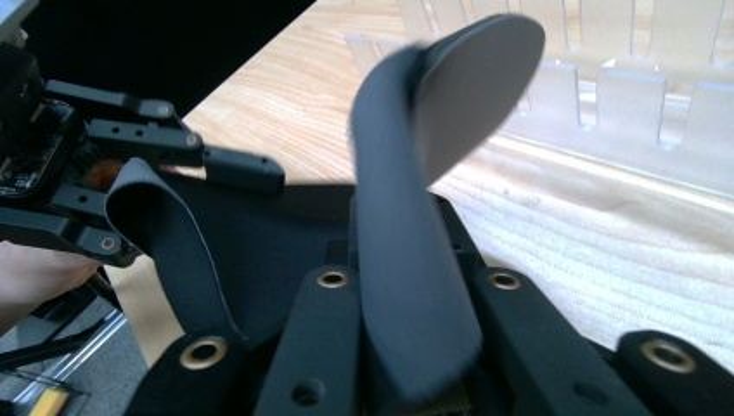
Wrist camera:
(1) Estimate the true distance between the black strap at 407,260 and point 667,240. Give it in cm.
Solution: Around 18.9cm
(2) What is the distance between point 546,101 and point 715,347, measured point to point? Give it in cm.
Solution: Around 14.2cm
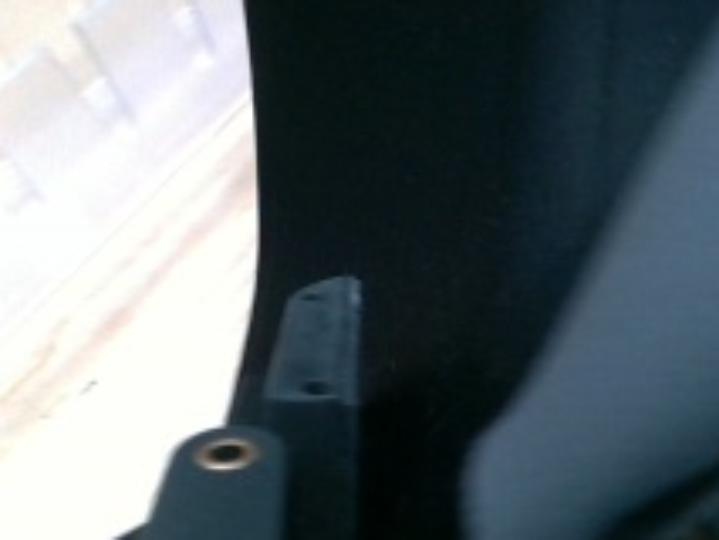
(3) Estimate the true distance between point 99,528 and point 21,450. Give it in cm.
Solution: Around 3.8cm
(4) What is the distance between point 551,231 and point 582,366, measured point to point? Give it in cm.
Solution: Around 2.8cm
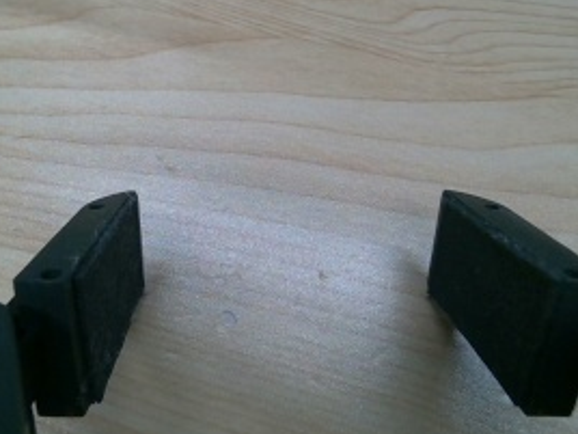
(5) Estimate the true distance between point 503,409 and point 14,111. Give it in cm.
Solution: Around 14.6cm
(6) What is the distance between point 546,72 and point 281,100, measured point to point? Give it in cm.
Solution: Around 8.4cm
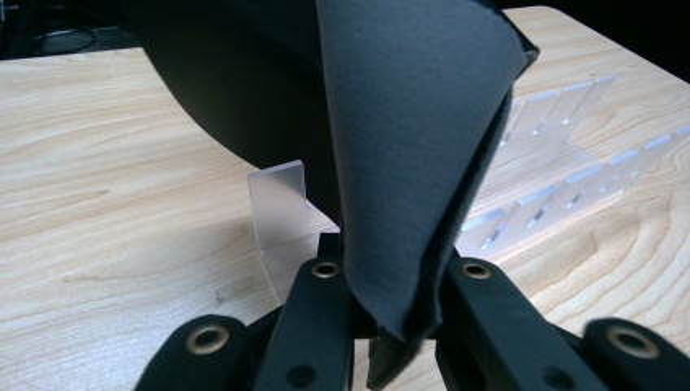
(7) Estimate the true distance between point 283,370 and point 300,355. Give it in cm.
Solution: Around 0.4cm
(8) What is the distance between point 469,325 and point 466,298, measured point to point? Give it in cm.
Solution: Around 0.5cm
